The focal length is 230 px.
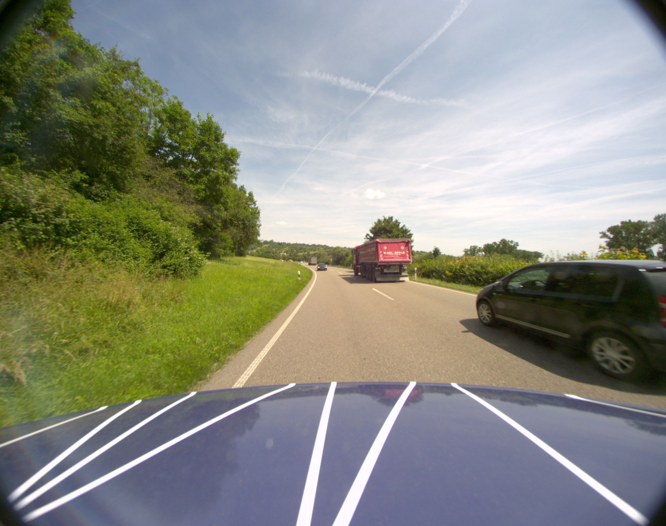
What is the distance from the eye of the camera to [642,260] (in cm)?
724

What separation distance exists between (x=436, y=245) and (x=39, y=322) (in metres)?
66.4

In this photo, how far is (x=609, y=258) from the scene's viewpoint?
25.4 ft

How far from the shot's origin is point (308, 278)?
22.3 m

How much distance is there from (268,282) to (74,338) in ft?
40.9

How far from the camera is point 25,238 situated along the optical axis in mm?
4825

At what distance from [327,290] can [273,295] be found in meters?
4.32

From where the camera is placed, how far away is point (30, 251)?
16.3 ft

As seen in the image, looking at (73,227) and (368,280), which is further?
(368,280)

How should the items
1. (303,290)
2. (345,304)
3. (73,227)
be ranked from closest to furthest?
(73,227) → (345,304) → (303,290)

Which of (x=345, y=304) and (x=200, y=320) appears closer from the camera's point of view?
(x=200, y=320)

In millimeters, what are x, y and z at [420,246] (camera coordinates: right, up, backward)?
(5462, 1226, -14851)

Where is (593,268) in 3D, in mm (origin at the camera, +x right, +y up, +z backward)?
(8691, -78, -7826)

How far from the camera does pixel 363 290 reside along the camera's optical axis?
13432mm

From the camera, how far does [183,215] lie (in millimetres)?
13669

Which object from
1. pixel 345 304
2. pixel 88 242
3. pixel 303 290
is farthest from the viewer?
pixel 303 290

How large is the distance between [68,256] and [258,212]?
52.8m

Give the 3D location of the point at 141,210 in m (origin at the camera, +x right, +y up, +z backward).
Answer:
(-8.62, 2.46, -10.45)

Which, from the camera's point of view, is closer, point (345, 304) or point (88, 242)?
point (88, 242)

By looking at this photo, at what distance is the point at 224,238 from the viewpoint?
3731 cm

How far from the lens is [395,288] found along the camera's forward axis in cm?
1435

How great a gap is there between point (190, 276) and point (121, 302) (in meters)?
6.43

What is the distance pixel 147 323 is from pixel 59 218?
335 cm
